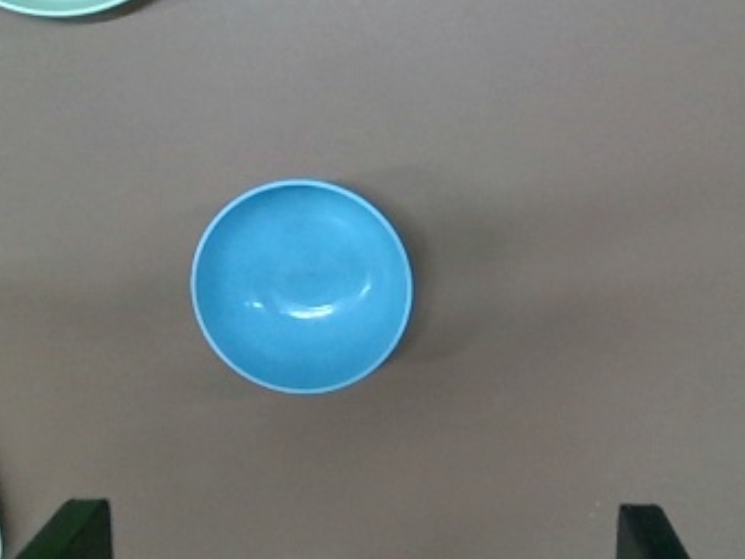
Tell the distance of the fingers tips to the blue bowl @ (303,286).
408 mm
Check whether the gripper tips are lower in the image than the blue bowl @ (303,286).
yes
